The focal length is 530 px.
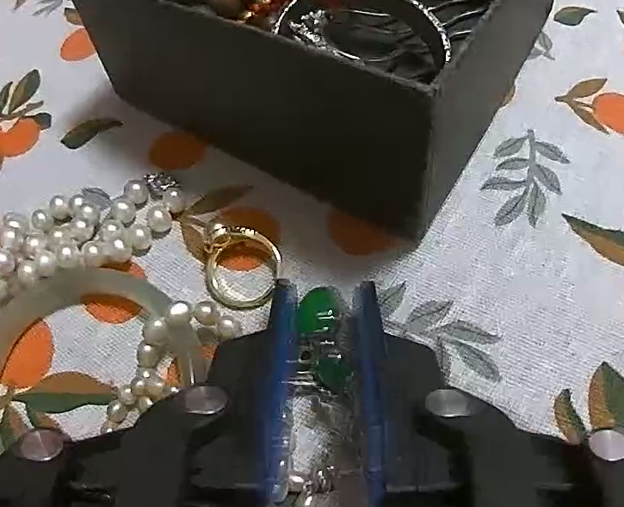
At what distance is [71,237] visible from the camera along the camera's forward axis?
0.143 meters

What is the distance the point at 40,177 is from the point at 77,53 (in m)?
0.071

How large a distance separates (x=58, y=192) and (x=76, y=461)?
12.0 cm

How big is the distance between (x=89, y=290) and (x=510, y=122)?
0.458ft

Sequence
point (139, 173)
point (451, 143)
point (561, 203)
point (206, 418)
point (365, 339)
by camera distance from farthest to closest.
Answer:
point (139, 173) > point (561, 203) > point (451, 143) > point (365, 339) > point (206, 418)

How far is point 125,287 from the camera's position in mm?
139

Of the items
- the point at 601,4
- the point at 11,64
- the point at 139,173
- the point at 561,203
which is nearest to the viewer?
the point at 561,203

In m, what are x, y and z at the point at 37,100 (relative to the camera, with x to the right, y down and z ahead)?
(-0.115, -0.060, 0.193)

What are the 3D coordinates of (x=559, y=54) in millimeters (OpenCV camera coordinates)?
(94, -72, 175)

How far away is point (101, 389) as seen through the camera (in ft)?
0.427

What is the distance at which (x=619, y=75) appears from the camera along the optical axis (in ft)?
0.543

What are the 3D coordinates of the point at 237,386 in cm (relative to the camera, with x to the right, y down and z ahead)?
(-1.3, 2.3, 8.9)

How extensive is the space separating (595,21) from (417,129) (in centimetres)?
14.2

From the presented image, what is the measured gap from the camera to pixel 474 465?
0.069 m

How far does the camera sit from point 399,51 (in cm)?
17.6

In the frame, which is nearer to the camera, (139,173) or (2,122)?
(139,173)

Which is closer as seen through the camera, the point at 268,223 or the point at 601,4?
the point at 268,223

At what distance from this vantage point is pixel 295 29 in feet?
0.540

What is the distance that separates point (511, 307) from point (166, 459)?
9.4cm

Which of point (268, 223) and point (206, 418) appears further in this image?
point (268, 223)

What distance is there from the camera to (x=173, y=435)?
0.244 feet

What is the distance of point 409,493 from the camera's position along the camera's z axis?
71 mm

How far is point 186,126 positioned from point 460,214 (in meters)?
0.091
